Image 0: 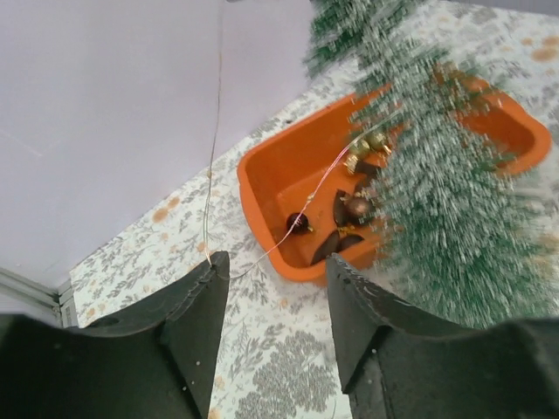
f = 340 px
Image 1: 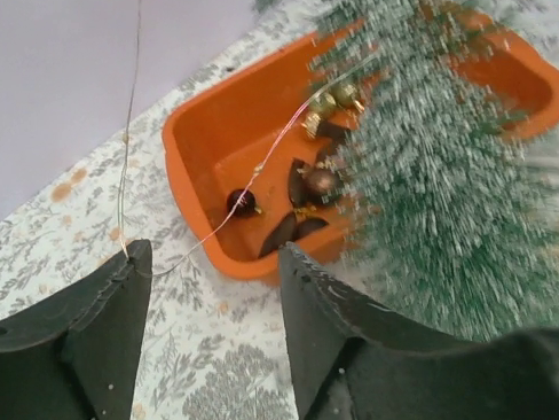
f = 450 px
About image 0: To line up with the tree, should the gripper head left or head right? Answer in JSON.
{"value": "right"}
